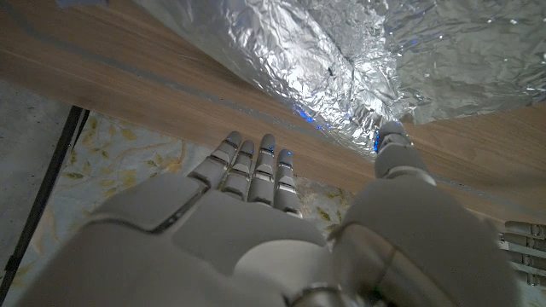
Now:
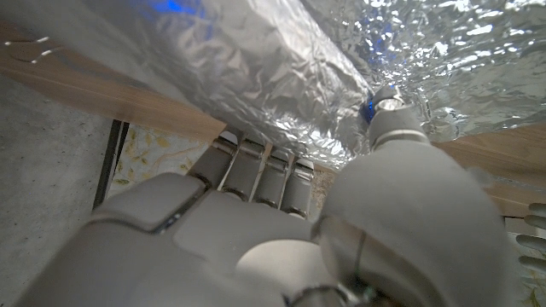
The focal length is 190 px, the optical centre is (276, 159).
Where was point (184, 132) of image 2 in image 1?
[156, 124]
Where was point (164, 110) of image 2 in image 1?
[136, 94]
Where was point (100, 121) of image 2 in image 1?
[54, 107]
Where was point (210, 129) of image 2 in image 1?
[188, 123]
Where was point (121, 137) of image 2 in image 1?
[80, 126]
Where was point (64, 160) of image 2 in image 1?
[1, 148]
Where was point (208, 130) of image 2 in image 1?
[185, 125]
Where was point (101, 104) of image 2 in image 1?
[60, 84]
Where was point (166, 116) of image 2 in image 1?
[138, 102]
